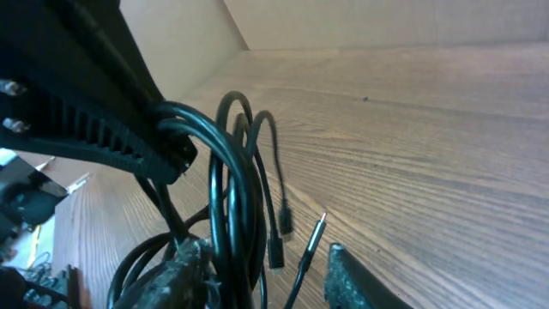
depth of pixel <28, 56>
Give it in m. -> 0.081 meters
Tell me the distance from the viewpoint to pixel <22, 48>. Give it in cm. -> 8.0 centimeters
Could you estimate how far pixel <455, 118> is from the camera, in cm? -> 37.2 centimeters
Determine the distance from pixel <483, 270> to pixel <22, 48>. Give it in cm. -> 33.3 centimeters
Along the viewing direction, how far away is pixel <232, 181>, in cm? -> 9.1 centimeters
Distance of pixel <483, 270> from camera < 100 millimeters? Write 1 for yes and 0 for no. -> 0
